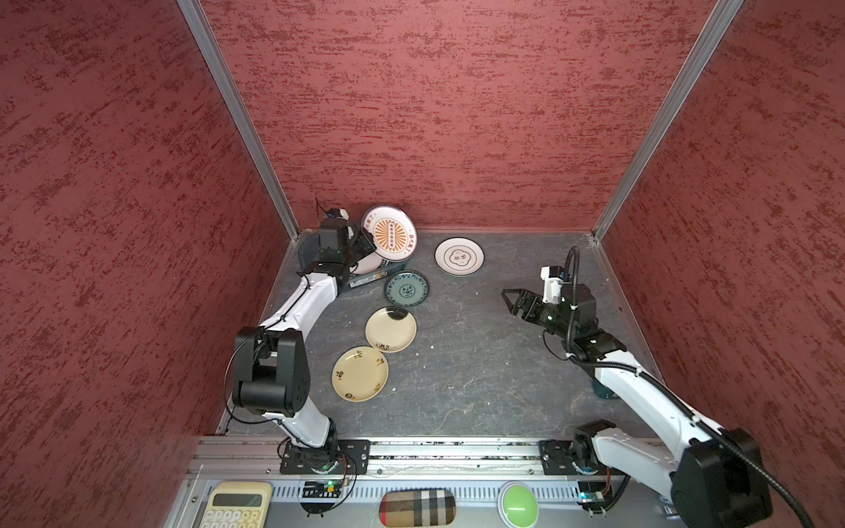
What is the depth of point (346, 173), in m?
1.080
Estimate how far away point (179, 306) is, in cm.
70.6
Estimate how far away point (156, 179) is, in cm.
64.8
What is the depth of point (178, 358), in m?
0.705
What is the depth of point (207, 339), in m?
0.791
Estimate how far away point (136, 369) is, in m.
0.608
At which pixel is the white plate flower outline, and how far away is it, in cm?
(454, 256), 116.4 cm
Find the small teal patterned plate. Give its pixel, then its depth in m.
(404, 288), 1.074 m
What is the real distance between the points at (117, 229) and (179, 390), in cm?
37.1
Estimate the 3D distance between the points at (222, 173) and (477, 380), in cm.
89.2
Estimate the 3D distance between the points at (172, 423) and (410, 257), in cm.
66.6
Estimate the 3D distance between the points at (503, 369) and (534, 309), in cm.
25.6
